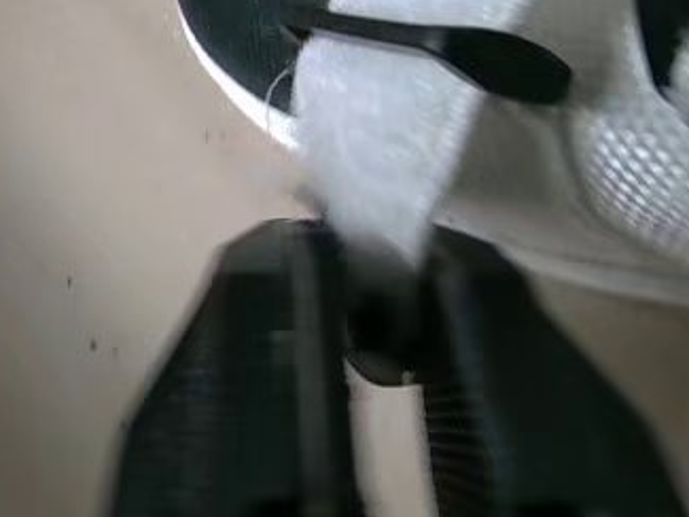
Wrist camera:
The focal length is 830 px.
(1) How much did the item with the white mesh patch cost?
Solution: The photo can't show what it cost, so I can't tell.
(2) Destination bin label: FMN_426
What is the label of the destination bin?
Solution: FMN_426
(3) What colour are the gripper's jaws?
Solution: The gripper's jaws are black.
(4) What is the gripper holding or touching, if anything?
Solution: It seems to have the end of a white, fabric-like strip between its jaws.
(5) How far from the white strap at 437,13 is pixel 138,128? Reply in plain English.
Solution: About 3.4 inches apart.
